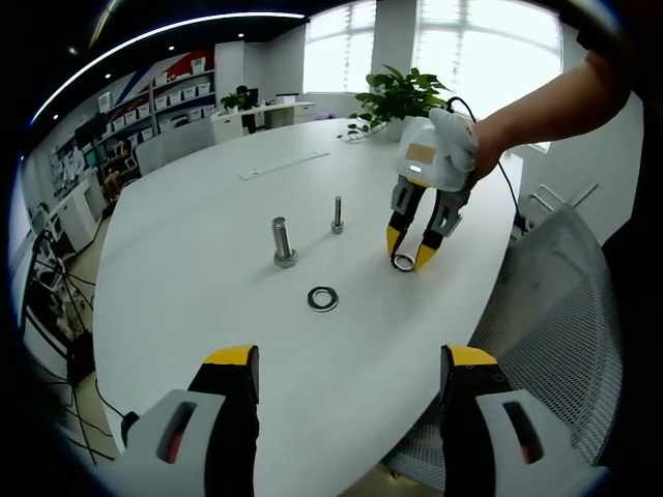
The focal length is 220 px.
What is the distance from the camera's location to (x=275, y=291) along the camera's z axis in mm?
253

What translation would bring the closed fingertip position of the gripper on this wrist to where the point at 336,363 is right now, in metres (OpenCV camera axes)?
(-0.010, 0.048, 0.077)

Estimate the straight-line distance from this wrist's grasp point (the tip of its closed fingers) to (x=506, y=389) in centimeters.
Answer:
8.6

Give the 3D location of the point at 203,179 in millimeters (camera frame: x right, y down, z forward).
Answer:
(-400, -212, 511)

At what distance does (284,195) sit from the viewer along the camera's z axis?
0.431 metres

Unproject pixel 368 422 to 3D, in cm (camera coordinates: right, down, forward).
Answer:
(2.2, 14.8, 14.9)

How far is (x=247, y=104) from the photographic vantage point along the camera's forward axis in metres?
2.273

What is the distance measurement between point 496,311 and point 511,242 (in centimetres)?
21.1

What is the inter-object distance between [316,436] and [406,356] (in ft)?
0.389

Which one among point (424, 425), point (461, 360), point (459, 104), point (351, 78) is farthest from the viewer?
point (351, 78)

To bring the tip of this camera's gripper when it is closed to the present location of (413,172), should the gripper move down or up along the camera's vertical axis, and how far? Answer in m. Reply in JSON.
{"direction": "up", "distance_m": 0.128}

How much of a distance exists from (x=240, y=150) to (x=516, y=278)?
0.908 meters

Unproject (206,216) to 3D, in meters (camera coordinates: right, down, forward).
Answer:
(-0.270, -0.072, 0.370)

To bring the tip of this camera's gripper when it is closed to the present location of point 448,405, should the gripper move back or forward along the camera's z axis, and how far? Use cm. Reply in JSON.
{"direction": "back", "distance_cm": 4.5}

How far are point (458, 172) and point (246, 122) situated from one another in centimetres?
339.5

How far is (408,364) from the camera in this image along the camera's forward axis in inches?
7.56

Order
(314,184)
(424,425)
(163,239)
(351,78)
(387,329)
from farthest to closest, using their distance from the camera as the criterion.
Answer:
1. (351,78)
2. (314,184)
3. (163,239)
4. (387,329)
5. (424,425)

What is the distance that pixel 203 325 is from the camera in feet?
0.679

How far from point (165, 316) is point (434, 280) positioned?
1.192ft

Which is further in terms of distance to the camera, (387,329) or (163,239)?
(163,239)

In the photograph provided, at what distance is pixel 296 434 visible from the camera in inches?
5.40

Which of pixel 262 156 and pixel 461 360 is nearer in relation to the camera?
pixel 461 360

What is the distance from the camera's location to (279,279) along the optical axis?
268 mm

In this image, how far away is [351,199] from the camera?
1.404 ft

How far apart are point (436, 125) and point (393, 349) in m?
0.213

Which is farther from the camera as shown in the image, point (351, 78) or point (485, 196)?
point (351, 78)

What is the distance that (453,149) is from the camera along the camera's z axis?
0.474 ft
